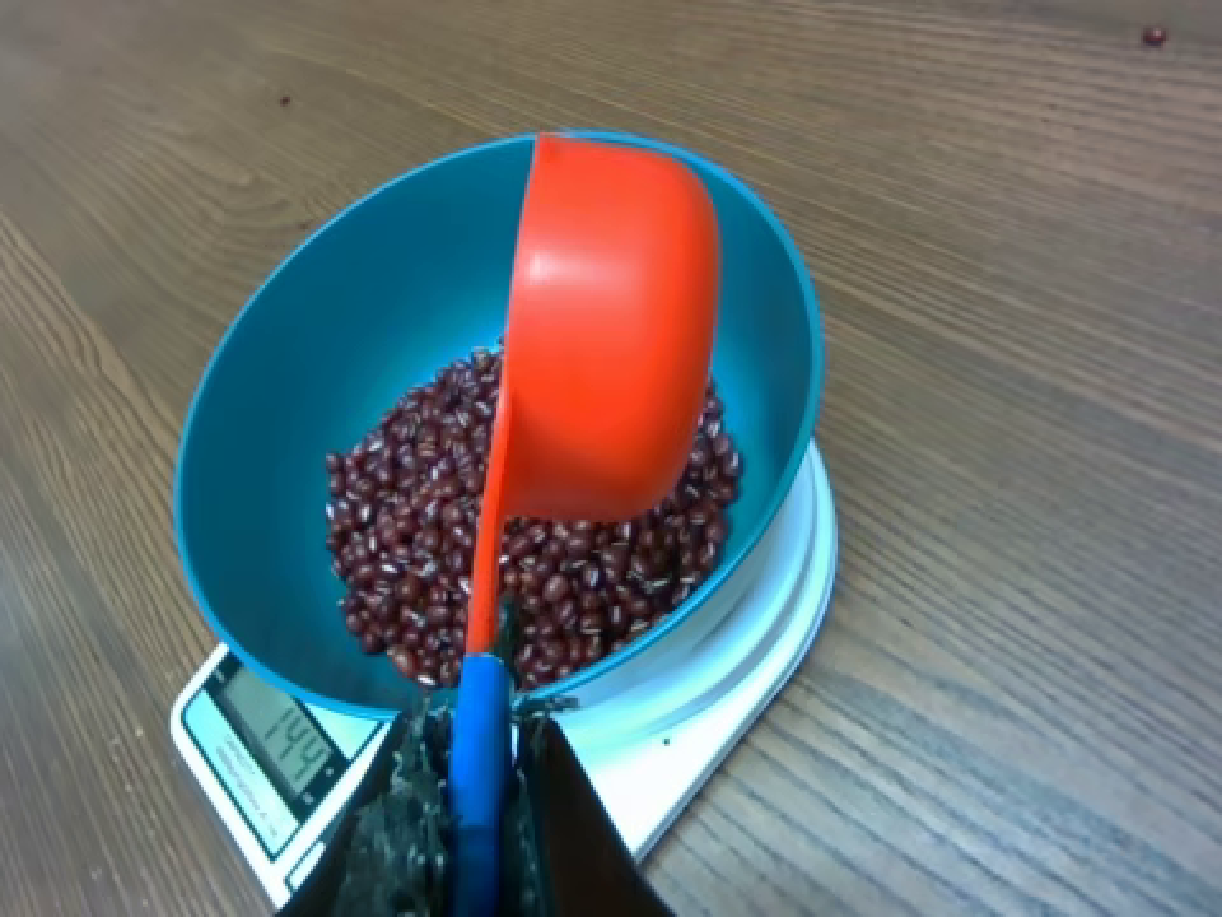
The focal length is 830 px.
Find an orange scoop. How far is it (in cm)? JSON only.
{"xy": [614, 291], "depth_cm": 11.3}
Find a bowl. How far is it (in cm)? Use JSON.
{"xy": [375, 304], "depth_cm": 26.9}
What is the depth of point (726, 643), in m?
0.212
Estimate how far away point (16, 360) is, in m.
0.464
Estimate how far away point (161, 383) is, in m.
0.409
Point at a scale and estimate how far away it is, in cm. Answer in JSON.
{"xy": [281, 752], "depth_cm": 26.6}
